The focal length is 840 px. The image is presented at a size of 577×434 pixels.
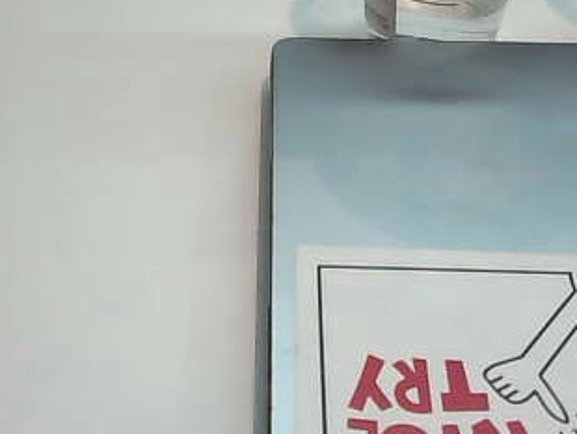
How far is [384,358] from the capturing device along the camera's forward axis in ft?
0.78

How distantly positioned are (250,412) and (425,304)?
6.0 centimetres

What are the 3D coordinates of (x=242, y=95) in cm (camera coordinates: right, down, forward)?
(-2.0, -5.2, 35.9)

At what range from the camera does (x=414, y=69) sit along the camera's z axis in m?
0.35

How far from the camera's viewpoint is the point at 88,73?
0.37 meters

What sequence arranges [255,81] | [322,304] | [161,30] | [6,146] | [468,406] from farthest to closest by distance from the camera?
1. [161,30]
2. [255,81]
3. [6,146]
4. [322,304]
5. [468,406]

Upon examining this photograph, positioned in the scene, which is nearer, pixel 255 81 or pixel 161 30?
pixel 255 81

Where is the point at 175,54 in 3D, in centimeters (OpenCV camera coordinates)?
(-5.2, -7.5, 38.3)

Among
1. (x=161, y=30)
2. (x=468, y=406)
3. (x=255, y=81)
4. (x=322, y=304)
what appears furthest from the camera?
(x=161, y=30)

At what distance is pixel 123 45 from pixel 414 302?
0.20m

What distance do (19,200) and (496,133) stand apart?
0.583 feet

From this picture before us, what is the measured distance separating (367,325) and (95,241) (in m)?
0.10

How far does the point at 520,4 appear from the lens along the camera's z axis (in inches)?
17.16

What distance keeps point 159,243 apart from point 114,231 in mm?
17

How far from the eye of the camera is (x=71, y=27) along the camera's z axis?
0.40 m

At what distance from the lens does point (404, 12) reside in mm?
357

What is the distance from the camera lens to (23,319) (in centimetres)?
26.3

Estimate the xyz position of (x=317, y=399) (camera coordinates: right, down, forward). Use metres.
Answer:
(0.007, 0.047, 0.225)

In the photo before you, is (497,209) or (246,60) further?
(246,60)

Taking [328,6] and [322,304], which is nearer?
[322,304]

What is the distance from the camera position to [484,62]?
357 millimetres

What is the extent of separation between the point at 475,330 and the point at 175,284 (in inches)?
3.75

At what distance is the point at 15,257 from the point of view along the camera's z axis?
282 mm
